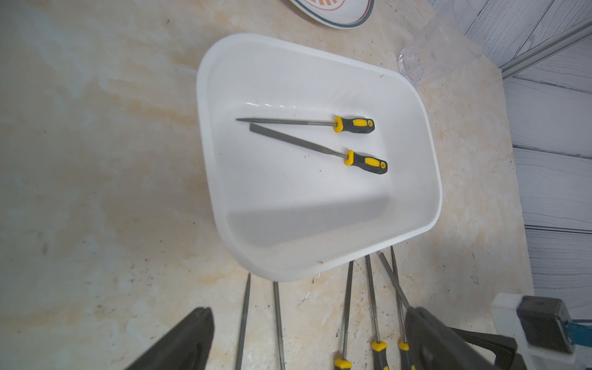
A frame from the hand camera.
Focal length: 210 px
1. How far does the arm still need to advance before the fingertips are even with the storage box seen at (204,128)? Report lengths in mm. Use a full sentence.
The along-axis distance from the fingertips to the storage box seen at (204,128) works out to 59 mm.
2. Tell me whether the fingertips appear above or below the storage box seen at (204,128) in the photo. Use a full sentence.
The fingertips appear below the storage box seen at (204,128) in the photo.
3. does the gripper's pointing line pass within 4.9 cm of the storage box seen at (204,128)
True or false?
false
